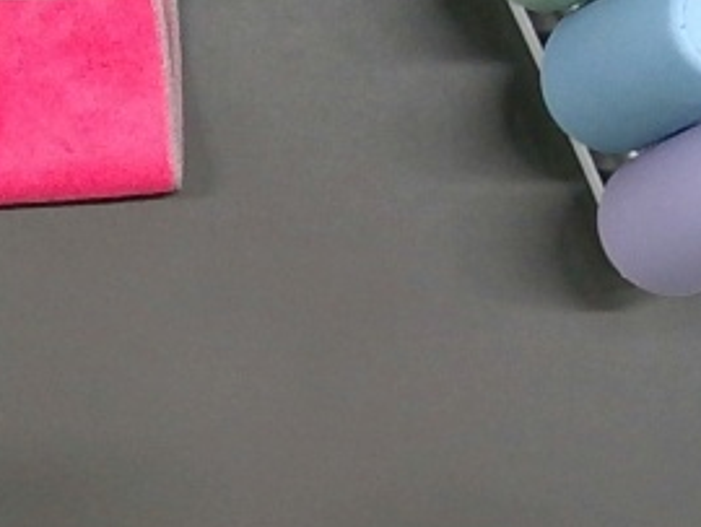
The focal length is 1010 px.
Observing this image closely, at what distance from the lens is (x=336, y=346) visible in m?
0.587

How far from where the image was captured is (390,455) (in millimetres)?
598

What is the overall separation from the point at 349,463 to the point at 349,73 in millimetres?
222

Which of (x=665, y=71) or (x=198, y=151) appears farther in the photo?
(x=198, y=151)

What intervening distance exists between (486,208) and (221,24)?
179 millimetres

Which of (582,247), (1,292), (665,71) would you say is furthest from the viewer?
(582,247)

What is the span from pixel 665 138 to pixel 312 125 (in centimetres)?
18.1

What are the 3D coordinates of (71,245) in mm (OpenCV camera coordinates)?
(-158, -11, 559)

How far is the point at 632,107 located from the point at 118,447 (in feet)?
1.068

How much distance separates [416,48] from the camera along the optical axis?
579mm

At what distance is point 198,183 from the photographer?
1.859 ft

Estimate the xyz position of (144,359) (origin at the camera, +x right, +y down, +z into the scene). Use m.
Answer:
(-0.119, 0.055, 0.571)

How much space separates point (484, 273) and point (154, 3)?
0.236m

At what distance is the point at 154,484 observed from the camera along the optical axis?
578 millimetres

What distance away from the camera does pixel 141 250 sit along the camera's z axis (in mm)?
565

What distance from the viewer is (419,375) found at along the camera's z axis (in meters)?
0.596

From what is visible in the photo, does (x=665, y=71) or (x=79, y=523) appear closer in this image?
(x=665, y=71)

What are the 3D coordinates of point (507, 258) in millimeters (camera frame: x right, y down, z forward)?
(87, -1, 598)

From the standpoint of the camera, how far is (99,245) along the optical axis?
0.561 meters

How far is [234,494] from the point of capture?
0.586 metres

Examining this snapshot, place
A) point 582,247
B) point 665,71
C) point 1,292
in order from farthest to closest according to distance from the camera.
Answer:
point 582,247
point 1,292
point 665,71

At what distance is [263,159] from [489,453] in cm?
21.8
